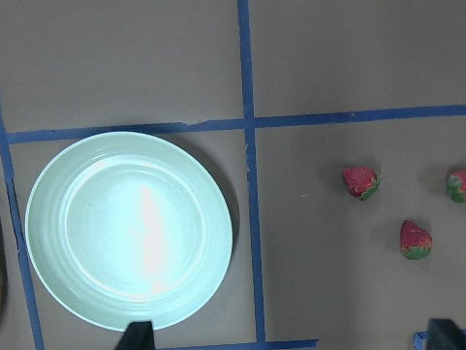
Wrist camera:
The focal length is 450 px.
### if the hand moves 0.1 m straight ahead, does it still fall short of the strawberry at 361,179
Yes.

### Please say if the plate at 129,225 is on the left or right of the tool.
Hmm, left.

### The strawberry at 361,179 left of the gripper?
No.

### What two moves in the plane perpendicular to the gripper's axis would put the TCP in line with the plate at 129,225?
It's 145 mm to the left and 26 mm down in the gripper's frame.

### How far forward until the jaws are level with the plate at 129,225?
About 289 mm, forward only.

